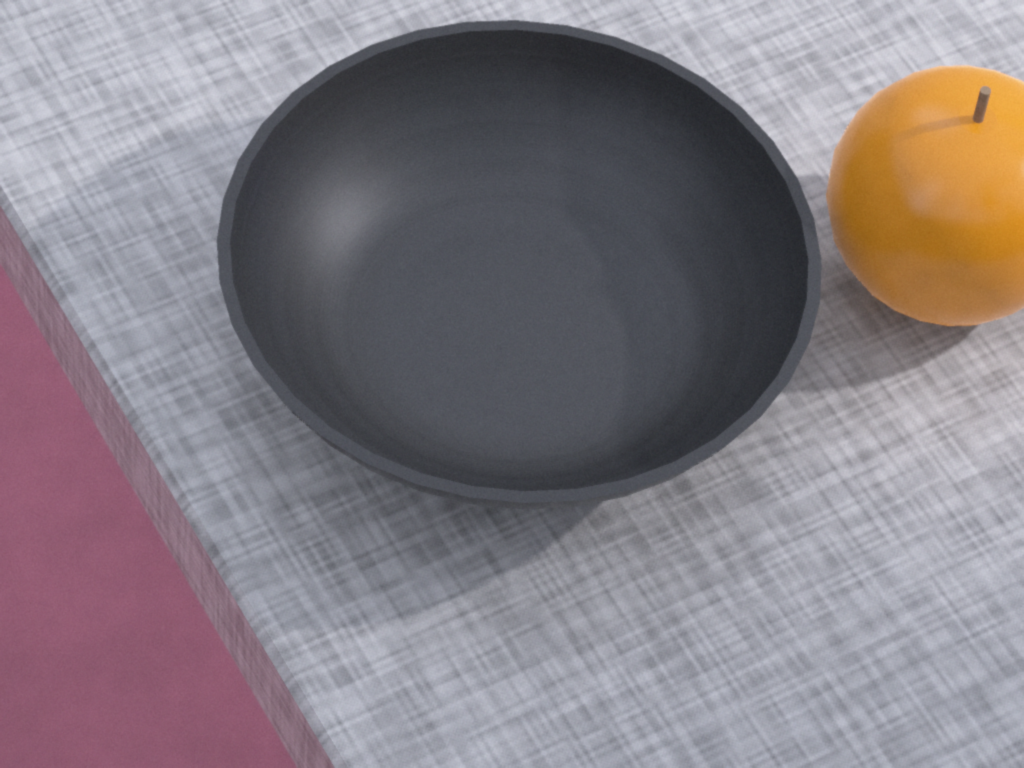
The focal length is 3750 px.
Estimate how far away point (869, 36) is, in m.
0.93
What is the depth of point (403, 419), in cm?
85.1
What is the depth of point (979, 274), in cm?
84.6
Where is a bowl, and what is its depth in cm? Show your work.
Pixel: (519, 263)
Edge pixels: (218, 233), (819, 295)
Apparent size = sqrt((819 - 218)**2 + (295 - 233)**2) = 604 px
Actual size ~ 13.6 cm
Depth = focal length * actual size / apparent size = 3750 * 13.6 / 604 = 84.4 cm
